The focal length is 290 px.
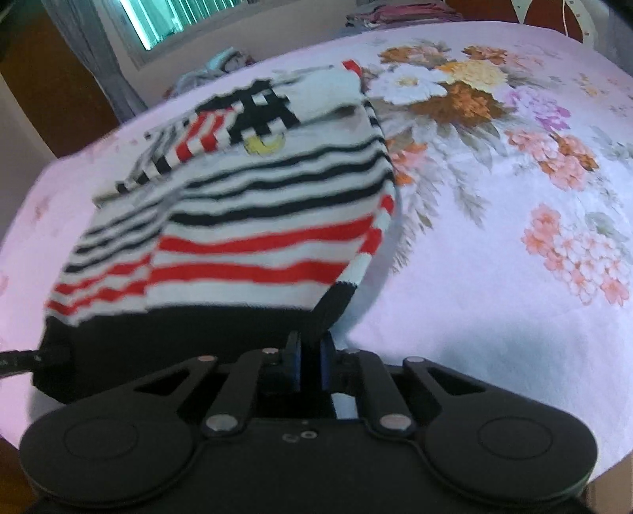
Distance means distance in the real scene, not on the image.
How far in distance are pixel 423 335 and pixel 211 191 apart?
0.802 feet

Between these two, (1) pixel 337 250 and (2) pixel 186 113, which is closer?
(1) pixel 337 250

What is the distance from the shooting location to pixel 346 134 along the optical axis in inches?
10.85

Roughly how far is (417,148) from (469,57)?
1.075 feet

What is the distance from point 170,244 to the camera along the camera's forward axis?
0.791 ft

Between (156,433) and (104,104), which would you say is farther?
(104,104)

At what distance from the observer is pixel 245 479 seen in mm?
41

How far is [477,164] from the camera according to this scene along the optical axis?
21.1 cm

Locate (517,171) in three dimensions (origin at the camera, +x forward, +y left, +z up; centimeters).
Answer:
(19.5, -17.6, 8.4)

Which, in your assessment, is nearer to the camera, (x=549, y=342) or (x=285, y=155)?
(x=549, y=342)

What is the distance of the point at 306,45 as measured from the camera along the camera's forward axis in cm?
154.5

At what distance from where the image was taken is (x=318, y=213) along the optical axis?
222 millimetres

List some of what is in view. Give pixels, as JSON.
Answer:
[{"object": "window", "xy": [185, 15]}]

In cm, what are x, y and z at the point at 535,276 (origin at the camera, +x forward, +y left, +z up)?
(14.7, -14.2, -0.4)

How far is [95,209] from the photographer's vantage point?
38.6 centimetres

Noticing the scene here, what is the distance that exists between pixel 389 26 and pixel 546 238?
3.641 feet

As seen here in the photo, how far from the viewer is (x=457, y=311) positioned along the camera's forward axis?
153 millimetres

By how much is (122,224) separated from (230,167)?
167 millimetres
